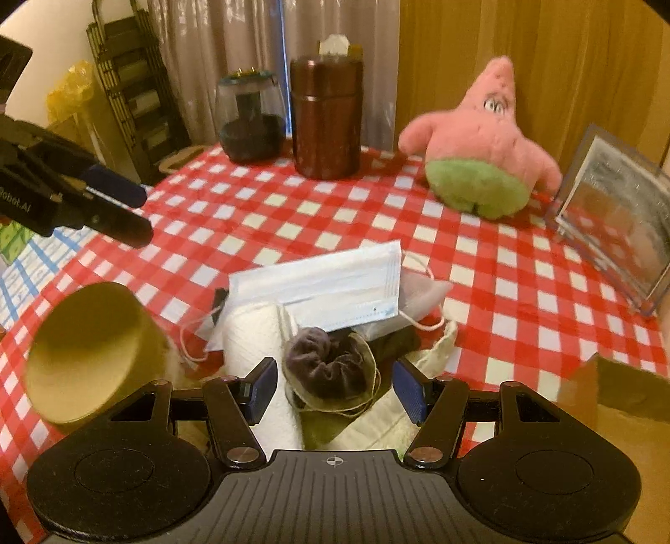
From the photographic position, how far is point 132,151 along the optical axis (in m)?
1.599

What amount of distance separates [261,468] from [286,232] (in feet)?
1.154

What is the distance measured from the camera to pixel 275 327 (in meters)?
0.200

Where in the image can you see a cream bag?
[394, 410]

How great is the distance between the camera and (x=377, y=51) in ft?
3.512

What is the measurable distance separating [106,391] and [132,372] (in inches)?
0.63

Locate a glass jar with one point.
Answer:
(251,121)

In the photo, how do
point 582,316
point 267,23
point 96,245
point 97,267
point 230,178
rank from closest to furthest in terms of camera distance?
1. point 582,316
2. point 97,267
3. point 96,245
4. point 230,178
5. point 267,23

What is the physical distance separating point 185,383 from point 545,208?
21.12 inches

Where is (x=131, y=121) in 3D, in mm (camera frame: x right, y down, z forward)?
(-1313, -1087, 1510)

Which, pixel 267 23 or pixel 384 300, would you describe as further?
pixel 267 23

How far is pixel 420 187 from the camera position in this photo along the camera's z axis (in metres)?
0.449

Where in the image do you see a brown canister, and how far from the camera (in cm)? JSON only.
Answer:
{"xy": [327, 117], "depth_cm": 40.8}

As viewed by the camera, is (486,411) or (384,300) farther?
(384,300)

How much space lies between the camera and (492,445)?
6.1 cm

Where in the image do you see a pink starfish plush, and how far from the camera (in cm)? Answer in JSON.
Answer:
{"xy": [482, 142], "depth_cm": 32.6}

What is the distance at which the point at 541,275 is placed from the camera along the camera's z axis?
32.5 centimetres

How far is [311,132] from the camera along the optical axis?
0.431 meters

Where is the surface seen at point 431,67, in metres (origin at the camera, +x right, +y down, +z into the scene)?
(0.158, -0.362, 0.399)

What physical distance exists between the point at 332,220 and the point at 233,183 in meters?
0.199

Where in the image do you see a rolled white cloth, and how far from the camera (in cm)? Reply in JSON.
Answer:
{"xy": [260, 339], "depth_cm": 19.7}

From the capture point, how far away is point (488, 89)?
344 mm

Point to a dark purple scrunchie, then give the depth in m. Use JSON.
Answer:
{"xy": [331, 360], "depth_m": 0.172}
